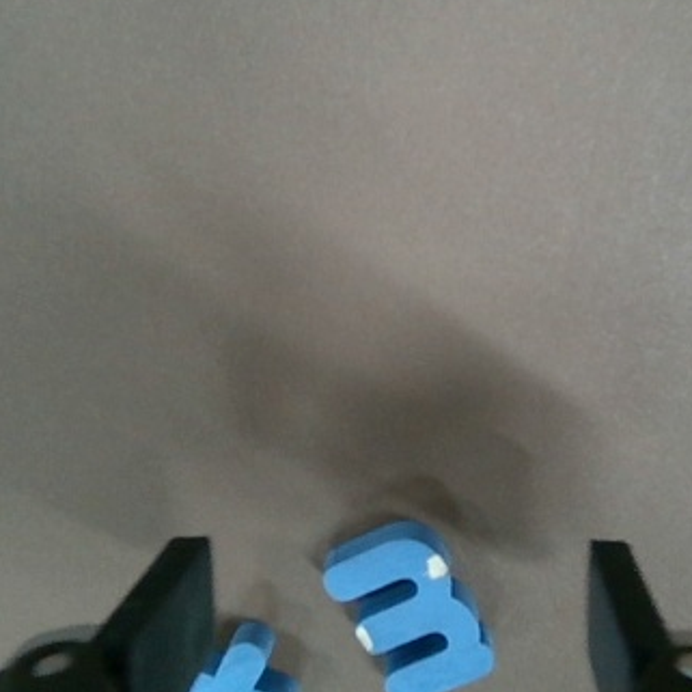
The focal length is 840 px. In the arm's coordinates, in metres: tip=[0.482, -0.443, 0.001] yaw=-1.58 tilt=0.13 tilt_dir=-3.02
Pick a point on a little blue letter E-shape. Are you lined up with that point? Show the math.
Little blue letter E-shape: at (417, 617)
Where the gripper would land: (398, 603)
Offset right in the image ≈ 0.003 m
Offset up in the image ≈ -0.004 m
Image right, in the arm's axes = (cos(yaw), sin(yaw)) = (cos(-1.58), sin(-1.58)) = (-0.009, -1.000)
Image up, in the arm's axes = (-sin(yaw), cos(yaw)) = (1.000, -0.009)
Move = offset right × image right + offset up × image up = 0.003 × (-0.009, -1.000) + (-0.004) × (1.000, -0.009) = (-0.004, -0.003) m
Target = tip + move = (0.482, -0.443) + (-0.004, -0.003) = (0.478, -0.446) m
Distance to move = √((-0.004)² + (-0.003)²) = 0.005 m
Lined up (within 0.02 m)? 0.005 < 0.02, so yes
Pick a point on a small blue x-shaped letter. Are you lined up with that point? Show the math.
Small blue x-shaped letter: at (240, 688)
Where the gripper would land: (398, 603)
Offset right in the image ≈ -0.033 m
Offset up in the image ≈ -0.019 m
Image right, in the arm's axes = (cos(yaw), sin(yaw)) = (cos(-1.58), sin(-1.58)) = (-0.009, -1.000)
Image up, in the arm's axes = (-sin(yaw), cos(yaw)) = (1.000, -0.009)
Move = offset right × image right + offset up × image up = -0.033 × (-0.009, -1.000) + (-0.019) × (1.000, -0.009) = (-0.019, 0.033) m
Target = tip + move = (0.482, -0.443) + (-0.019, 0.033) = (0.463, -0.410) m
Distance to move = √((-0.019)² + 0.033²) = 0.038 m
Lined up (within 0.02 m)? 0.038 ≥ 0.02, so no
